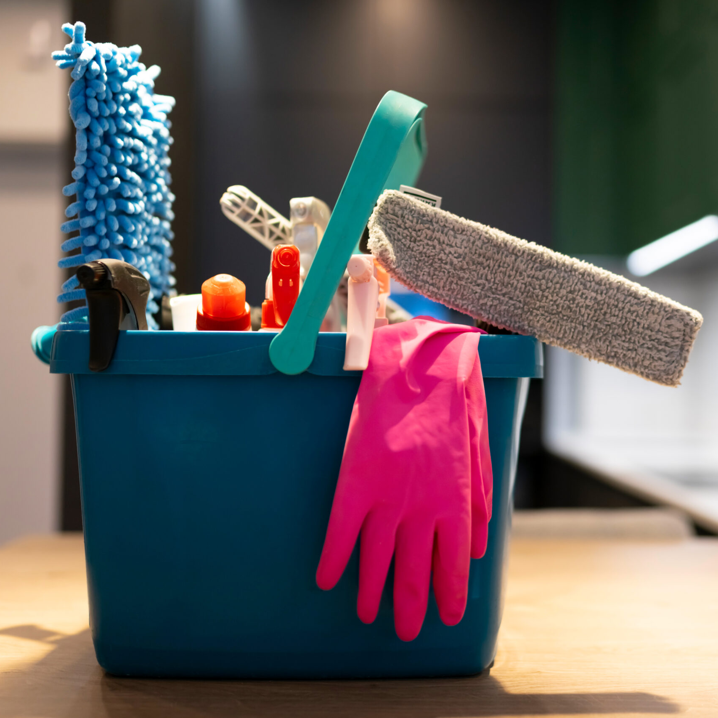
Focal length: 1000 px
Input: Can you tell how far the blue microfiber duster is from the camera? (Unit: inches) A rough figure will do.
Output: 30 in
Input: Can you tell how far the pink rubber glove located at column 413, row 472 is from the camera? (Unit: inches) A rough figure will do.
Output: 26 in
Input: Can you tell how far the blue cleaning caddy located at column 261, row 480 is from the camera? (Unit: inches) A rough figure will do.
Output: 27 in
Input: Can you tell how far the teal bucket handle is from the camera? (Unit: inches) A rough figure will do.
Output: 26 in
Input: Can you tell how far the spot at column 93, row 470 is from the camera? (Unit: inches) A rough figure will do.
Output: 28 in
